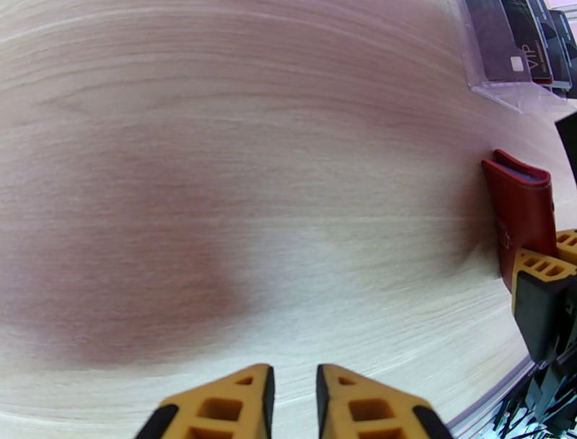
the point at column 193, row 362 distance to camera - 11.1 centimeters
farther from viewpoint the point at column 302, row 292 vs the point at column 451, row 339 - the point at column 451, row 339
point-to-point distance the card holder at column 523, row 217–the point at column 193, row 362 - 19.2 centimeters
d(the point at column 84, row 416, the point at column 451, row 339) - 22.7 centimeters
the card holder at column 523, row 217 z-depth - 14.0 centimeters
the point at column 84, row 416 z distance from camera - 9.1 centimeters
